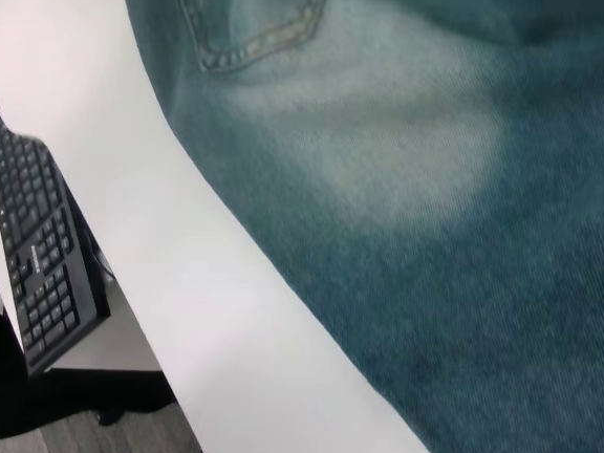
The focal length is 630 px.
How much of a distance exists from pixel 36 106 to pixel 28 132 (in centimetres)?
1.8

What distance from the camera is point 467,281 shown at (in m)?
0.226

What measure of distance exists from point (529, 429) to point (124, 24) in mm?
314

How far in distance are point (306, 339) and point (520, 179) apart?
4.21 inches

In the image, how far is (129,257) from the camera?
0.343 meters

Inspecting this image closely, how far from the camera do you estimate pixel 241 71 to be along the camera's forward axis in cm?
30.6

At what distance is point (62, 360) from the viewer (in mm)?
672

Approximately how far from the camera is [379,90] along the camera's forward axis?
10.12 inches

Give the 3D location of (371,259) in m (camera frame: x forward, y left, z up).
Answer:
(0.250, -0.028, -0.013)

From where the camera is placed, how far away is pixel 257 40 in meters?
0.301

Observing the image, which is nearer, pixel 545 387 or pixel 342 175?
pixel 545 387

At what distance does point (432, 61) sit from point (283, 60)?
76 mm

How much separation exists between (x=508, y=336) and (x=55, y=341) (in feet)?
1.801

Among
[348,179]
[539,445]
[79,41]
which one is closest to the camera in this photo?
[539,445]

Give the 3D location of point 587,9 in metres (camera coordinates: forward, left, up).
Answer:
(0.215, -0.096, 0.073)

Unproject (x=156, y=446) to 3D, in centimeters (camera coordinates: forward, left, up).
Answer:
(125.9, 28.5, -43.2)

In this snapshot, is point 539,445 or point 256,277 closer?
point 539,445

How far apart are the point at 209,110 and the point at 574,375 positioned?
0.204 metres

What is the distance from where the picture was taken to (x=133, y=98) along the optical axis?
14.41 inches

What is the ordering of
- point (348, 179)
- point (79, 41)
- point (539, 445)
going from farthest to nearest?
point (79, 41)
point (348, 179)
point (539, 445)

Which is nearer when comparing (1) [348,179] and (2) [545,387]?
(2) [545,387]

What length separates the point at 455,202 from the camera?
234 mm

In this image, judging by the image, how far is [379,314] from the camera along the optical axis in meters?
0.244
